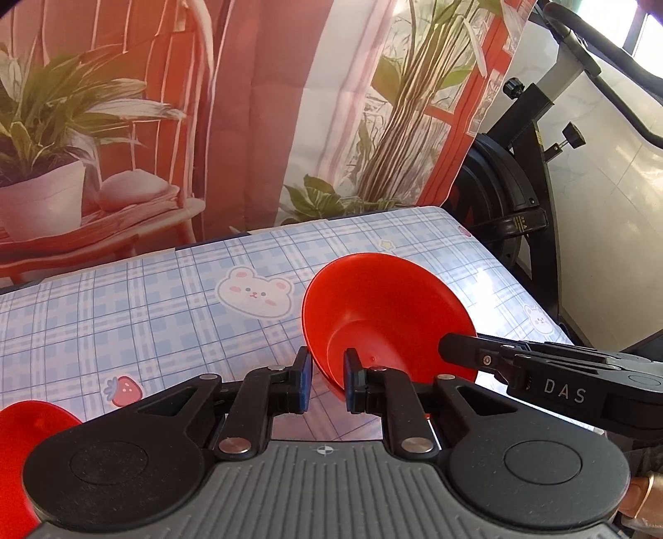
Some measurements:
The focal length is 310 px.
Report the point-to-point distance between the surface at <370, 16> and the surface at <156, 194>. 338 mm
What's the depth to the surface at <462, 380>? 90 mm
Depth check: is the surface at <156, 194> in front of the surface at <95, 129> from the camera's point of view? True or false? False
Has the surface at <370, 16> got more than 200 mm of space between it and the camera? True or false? True
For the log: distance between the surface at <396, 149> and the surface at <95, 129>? 435 mm
